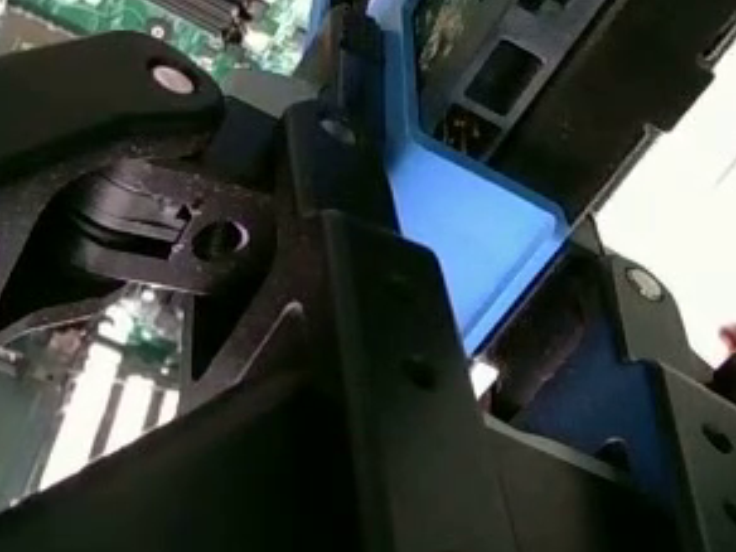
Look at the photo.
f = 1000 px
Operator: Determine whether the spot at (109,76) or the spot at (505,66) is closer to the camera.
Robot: The spot at (109,76) is closer to the camera.
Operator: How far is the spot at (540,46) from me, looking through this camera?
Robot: Roughly 12.8 cm from the viewpoint.
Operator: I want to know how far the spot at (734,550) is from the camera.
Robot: Roughly 8.5 cm.
